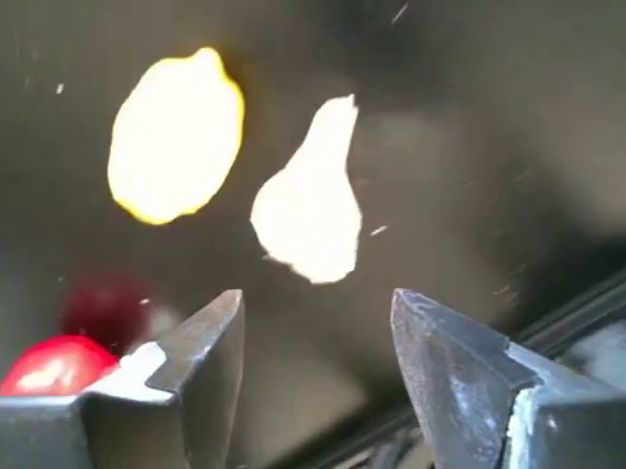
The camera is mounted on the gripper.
<question>how far away is the spot at (0, 340) from the camera in this shot
In m, please.</question>
<answer>0.275 m.</answer>
<question>0.06 m: is the lemon at (175, 138) farther than that from the camera? Reply YES or NO.</question>
<answer>YES.</answer>
<question>The spot at (290, 224) farther than the spot at (150, 177) by? In m, please.</question>
<answer>0.057 m.</answer>
<question>The spot at (230, 31) — depth? In m, please.</question>
<answer>0.167 m.</answer>
<question>How far does the spot at (511, 362) lie from the point of view of this shot? In m, please.</question>
<answer>0.068 m.</answer>
